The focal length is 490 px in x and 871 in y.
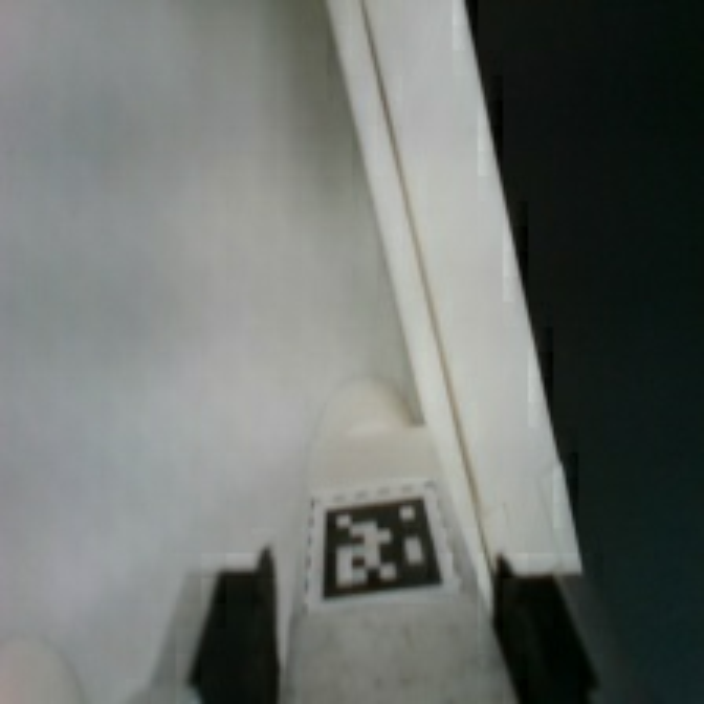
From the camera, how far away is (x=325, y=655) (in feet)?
0.236

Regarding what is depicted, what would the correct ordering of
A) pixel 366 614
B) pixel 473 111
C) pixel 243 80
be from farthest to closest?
1. pixel 243 80
2. pixel 473 111
3. pixel 366 614

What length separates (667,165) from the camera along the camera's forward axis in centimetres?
14.6

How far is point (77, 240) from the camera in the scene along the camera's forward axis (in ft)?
0.462

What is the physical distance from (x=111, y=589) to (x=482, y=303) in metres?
0.122

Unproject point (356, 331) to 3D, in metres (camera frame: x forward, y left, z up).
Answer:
(0.149, 0.000, 0.003)

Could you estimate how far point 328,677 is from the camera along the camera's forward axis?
7.2 centimetres

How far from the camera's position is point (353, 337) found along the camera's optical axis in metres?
0.149

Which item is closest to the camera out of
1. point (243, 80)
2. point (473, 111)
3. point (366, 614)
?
point (366, 614)

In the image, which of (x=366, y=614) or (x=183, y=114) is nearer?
(x=366, y=614)

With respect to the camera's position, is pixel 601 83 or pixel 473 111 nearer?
pixel 473 111

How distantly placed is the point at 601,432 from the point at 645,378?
0.053ft

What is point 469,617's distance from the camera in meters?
0.077

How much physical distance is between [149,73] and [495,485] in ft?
0.366

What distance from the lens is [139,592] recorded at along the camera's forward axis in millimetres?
156

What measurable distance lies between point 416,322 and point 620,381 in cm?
7.4

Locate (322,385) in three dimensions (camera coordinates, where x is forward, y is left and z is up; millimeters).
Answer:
(151, 11, -7)

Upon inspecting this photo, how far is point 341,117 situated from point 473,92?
0.132 feet

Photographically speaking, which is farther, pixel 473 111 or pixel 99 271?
pixel 99 271

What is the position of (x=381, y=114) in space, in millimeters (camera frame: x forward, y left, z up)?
(116, -6, 30)

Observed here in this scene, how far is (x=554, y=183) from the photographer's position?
145 mm

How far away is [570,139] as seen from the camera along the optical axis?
0.144m

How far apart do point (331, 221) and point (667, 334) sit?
10.5 cm
